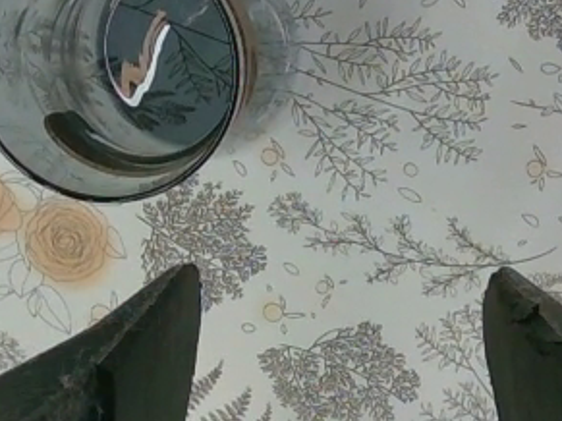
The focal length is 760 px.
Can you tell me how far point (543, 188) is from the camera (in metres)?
0.33

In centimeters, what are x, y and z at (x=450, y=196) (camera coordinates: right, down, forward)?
(7.6, -0.6, 33.3)

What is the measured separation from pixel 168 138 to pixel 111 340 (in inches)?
9.21

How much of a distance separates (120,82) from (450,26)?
144mm

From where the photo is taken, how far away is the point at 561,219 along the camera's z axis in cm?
33.1

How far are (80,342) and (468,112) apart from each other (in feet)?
0.82

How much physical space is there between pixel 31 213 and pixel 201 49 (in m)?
0.11

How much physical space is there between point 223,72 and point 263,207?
62 mm

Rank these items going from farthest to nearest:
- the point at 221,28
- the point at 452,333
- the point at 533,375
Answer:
the point at 452,333
the point at 221,28
the point at 533,375

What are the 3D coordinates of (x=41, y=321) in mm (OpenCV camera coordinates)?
(-110, 51, 361)

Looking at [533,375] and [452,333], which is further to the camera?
[452,333]

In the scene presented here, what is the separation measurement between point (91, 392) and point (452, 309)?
0.28 meters

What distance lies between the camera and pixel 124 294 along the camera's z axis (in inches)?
13.98

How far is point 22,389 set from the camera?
0.09m

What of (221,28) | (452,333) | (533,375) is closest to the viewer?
(533,375)

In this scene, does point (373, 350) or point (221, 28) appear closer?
point (221, 28)

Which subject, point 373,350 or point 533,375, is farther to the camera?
point 373,350

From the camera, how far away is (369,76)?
12.72 inches

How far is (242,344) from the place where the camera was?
0.36m

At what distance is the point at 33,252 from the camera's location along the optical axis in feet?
1.16

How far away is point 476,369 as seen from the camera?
351 mm

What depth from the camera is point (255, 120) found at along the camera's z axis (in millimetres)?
332

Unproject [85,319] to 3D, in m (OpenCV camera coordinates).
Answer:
(-0.089, 0.050, 0.359)
